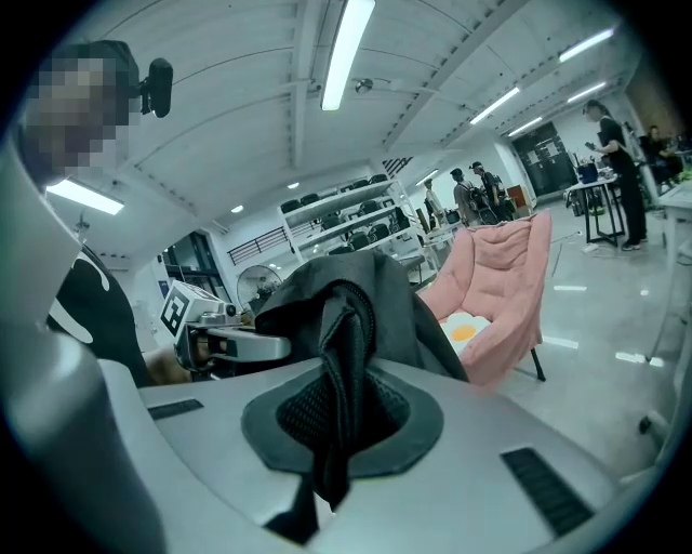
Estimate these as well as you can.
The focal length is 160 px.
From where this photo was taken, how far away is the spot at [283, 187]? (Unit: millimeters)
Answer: approx. 2735 mm
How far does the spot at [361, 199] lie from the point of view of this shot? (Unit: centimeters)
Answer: approx. 279.5 cm
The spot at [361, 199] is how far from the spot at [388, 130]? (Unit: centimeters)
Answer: approx. 161.1 cm
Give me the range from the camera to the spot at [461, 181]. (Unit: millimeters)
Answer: approx. 2309 mm
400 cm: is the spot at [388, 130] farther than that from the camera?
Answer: no
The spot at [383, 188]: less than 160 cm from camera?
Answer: no
